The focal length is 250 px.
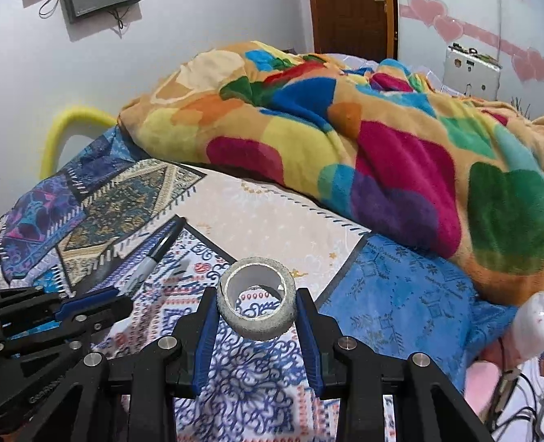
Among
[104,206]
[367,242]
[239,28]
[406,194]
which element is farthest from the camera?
[239,28]

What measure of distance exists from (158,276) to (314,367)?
0.669ft

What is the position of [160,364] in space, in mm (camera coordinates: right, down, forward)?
(-33, 43, 61)

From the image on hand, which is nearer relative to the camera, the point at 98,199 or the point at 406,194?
the point at 406,194

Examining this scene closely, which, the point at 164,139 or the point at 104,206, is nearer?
the point at 104,206

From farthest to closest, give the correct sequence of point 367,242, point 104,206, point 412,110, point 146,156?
point 146,156
point 104,206
point 412,110
point 367,242

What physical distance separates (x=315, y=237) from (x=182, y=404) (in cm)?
19.2

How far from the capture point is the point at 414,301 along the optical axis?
7.26 inches

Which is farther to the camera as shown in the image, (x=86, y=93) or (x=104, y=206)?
(x=86, y=93)

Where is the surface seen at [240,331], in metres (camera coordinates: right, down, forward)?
(-0.013, 0.048, 0.103)

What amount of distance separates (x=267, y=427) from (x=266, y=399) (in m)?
0.023

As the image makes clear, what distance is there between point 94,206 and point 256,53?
561 millimetres

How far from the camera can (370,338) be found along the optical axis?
0.169 meters

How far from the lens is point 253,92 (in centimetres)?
50.1

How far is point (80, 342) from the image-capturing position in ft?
0.296

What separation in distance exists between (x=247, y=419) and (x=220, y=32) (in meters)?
1.905

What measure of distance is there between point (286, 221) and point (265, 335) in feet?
0.544

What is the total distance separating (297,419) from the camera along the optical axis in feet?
0.438

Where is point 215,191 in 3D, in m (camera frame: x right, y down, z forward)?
(-0.071, -0.037, 0.309)

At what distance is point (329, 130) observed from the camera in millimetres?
329

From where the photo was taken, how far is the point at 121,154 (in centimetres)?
55.5

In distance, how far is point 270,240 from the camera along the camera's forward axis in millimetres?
247

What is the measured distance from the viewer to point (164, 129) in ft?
1.415
